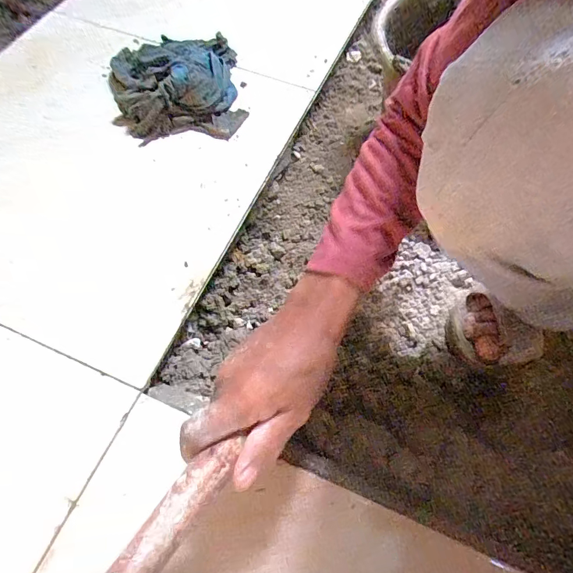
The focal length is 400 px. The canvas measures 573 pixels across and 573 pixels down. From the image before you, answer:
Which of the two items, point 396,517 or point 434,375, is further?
point 434,375

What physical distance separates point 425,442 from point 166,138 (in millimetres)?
519

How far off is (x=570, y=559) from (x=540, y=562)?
27 mm

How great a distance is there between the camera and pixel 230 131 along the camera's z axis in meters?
0.57

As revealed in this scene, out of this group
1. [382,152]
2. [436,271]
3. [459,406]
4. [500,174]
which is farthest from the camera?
[436,271]

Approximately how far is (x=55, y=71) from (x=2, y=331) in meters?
0.46

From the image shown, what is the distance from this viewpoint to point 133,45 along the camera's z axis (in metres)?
0.70

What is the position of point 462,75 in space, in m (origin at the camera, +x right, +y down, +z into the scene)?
(0.080, -0.096, 0.181)

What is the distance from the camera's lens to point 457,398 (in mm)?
449

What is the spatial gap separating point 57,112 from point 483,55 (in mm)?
627

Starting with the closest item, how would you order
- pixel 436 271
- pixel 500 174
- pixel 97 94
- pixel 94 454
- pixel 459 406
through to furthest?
pixel 500 174
pixel 94 454
pixel 459 406
pixel 436 271
pixel 97 94

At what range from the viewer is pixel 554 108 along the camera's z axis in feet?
0.49

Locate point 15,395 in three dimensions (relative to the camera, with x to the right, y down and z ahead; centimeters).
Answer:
(-29.2, 11.7, 43.1)

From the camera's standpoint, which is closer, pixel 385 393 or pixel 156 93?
pixel 385 393

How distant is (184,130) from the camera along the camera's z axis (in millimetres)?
574

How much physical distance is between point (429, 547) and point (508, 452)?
0.423 feet

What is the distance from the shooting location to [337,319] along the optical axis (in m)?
0.31

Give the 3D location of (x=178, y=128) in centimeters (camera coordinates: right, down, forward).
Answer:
(-15.6, -22.8, 57.5)

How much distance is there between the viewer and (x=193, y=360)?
46.1cm

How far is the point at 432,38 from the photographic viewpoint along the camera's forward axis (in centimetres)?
32.4

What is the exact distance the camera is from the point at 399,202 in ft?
1.08

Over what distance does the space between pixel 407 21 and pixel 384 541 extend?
0.64 meters

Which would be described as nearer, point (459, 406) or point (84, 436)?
point (84, 436)
